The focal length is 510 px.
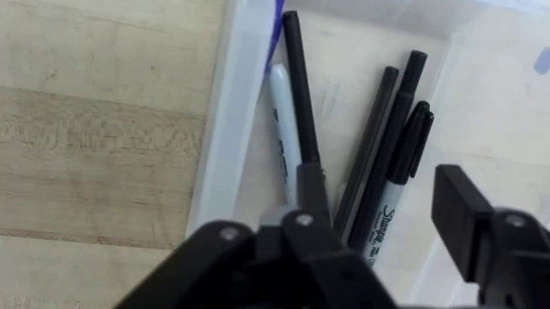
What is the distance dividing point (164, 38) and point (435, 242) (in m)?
0.218

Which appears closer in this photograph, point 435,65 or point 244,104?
point 244,104

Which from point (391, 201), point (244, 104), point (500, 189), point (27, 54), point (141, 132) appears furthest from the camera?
point (500, 189)

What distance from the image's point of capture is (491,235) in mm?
124

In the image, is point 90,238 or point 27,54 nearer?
point 27,54

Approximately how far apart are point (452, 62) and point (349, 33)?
6.3 cm

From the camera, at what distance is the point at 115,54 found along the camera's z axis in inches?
10.20

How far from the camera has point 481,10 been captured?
0.265 metres

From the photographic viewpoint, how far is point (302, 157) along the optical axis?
0.282 metres

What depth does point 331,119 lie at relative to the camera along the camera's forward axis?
0.286 m

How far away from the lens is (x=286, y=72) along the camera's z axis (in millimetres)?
268

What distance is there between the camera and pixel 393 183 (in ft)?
0.970

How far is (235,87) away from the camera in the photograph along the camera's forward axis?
150 mm

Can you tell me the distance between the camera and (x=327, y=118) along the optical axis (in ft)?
0.937

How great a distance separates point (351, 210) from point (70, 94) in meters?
0.172

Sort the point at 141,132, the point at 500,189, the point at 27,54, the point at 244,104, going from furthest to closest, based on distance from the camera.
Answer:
the point at 500,189, the point at 141,132, the point at 27,54, the point at 244,104

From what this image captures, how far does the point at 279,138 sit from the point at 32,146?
133mm

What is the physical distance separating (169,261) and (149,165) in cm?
18.7

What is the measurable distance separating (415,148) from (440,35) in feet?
0.208

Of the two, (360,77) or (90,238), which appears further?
(90,238)

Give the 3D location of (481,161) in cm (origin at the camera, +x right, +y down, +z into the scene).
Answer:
(12.9, 0.4, 31.3)

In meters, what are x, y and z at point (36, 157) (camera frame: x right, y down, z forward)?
(-0.129, 0.001, 0.279)

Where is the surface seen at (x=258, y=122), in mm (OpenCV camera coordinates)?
(-9, -18, 282)
